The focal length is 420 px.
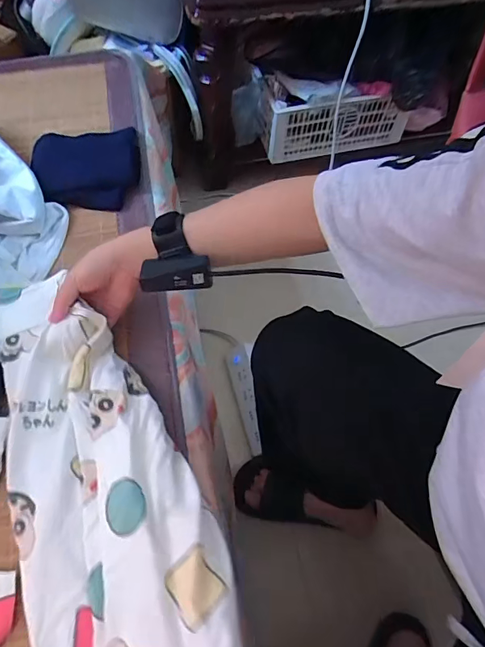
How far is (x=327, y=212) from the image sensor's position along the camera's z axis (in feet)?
1.200

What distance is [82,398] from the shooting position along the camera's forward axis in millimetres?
465

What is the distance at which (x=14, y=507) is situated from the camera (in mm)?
426

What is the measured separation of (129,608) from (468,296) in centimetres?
40.5

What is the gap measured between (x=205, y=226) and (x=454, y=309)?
0.250 meters

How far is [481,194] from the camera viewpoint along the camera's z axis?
0.855 ft

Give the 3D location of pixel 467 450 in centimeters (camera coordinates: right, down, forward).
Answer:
(15.5, 8.8, 29.2)

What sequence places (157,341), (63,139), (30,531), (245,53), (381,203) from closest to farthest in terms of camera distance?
1. (381,203)
2. (30,531)
3. (157,341)
4. (63,139)
5. (245,53)

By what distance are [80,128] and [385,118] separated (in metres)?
0.788

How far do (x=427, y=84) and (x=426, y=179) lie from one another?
91.9 cm

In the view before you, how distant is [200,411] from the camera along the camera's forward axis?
50.7 cm

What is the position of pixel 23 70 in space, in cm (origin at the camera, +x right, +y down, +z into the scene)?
(-40.7, -46.9, 78.2)

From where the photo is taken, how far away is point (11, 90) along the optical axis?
75.7cm

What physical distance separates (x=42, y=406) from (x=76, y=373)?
0.165 ft

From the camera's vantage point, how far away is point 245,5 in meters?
0.756

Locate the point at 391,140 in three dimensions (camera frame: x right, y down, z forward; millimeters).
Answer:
(413, -508, 1173)

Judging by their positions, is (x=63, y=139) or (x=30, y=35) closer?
(x=63, y=139)

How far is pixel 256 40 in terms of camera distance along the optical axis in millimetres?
996

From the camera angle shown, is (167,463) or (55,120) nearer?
(167,463)

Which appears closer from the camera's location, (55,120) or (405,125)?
(55,120)

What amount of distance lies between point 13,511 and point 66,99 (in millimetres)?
651

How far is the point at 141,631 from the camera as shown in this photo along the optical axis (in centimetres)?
37.1

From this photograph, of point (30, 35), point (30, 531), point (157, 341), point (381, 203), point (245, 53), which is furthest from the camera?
point (245, 53)
